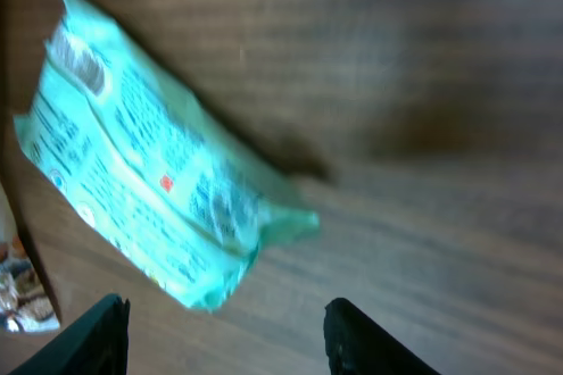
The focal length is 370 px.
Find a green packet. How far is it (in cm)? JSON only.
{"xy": [160, 180], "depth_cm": 13.0}
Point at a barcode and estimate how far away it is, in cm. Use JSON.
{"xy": [74, 55], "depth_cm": 13.5}
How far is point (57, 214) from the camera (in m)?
0.202
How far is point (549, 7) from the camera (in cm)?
9.0
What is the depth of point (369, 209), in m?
0.128
